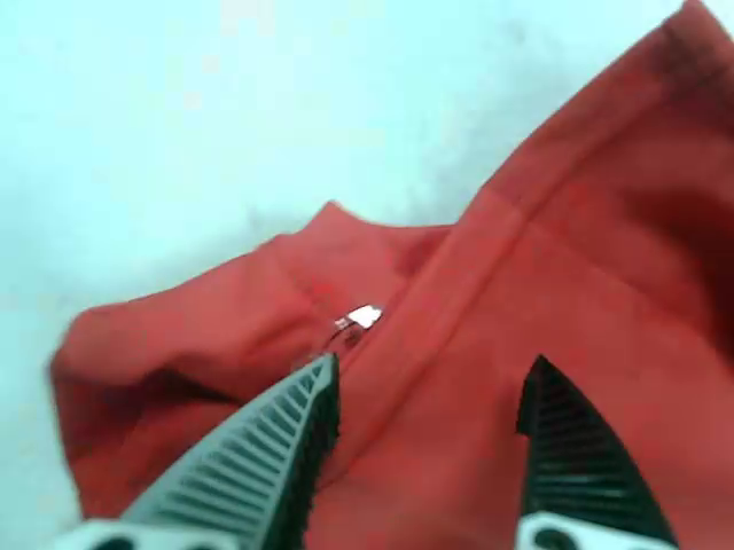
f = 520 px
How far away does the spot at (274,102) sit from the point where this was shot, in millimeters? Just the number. 162
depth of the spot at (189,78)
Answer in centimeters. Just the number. 16.2
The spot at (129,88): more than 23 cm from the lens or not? No
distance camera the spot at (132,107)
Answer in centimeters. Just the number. 16.4
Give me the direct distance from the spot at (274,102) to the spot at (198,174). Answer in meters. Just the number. 0.033
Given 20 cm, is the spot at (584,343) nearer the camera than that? Yes
